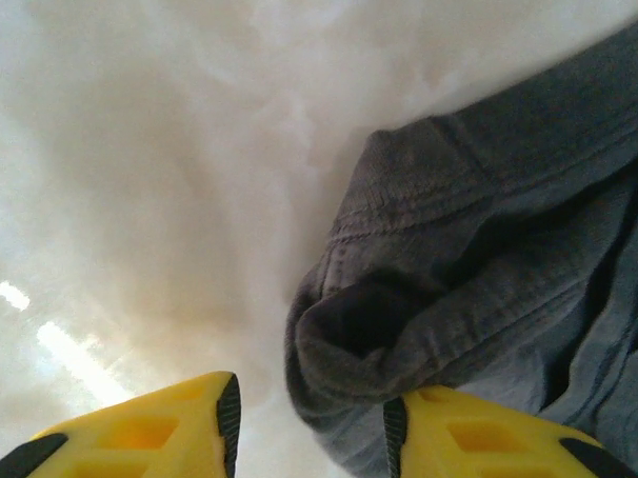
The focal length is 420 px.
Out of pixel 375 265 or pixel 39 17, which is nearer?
pixel 39 17

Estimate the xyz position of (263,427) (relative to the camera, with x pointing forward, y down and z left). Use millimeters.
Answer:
(121, 56, 16)

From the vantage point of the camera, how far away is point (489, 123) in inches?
4.20

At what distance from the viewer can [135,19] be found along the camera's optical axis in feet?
0.257

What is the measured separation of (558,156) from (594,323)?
0.066 metres

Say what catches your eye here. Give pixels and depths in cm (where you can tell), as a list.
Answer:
- dark t-shirt (484,251)
- bench (137,145): 8.6 cm

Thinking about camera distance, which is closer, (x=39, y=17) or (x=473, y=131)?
(x=39, y=17)

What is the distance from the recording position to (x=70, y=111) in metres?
0.080

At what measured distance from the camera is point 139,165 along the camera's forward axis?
8.7 centimetres

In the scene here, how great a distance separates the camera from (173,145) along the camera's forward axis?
0.088m

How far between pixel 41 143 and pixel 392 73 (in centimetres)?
7.7

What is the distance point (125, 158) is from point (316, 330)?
0.057 metres

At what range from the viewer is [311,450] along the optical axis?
0.129 m

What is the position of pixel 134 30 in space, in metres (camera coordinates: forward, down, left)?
(0.079, -0.040, 0.036)

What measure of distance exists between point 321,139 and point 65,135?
0.177ft

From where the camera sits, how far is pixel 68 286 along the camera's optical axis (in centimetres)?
9.1

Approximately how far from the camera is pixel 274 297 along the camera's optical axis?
0.352 feet

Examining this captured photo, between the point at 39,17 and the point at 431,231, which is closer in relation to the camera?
the point at 39,17
